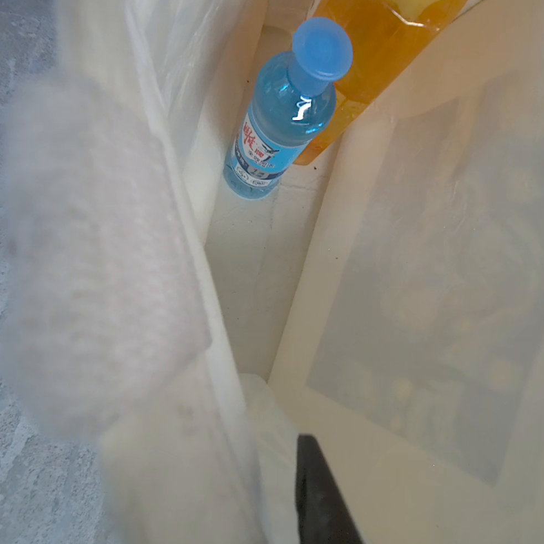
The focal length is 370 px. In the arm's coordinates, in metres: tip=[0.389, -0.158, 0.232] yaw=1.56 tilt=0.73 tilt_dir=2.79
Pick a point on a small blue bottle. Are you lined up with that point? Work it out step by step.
Small blue bottle: pixel (292, 104)
Spot straight below the gripper: (200, 365)
Offset right in the image ≈ 0.033 m
Offset up in the image ≈ 0.141 m
Image right, in the arm's axes = (cos(yaw), sin(yaw)) = (cos(1.56), sin(1.56)) = (0.011, 1.000)
Image up, in the arm's axes = (-sin(yaw), cos(yaw)) = (-1.000, 0.011)
Move = offset right × image right + offset up × image up = 0.033 × (0.011, 1.000) + 0.141 × (-1.000, 0.011) = (-0.141, 0.035) m
Target = tip + move = (0.389, -0.158) + (-0.141, 0.035) = (0.248, -0.123) m
Length of the move = √((-0.141)² + 0.035²) = 0.145 m
Lined up (within 0.02 m)? 0.145 ≥ 0.02, so no
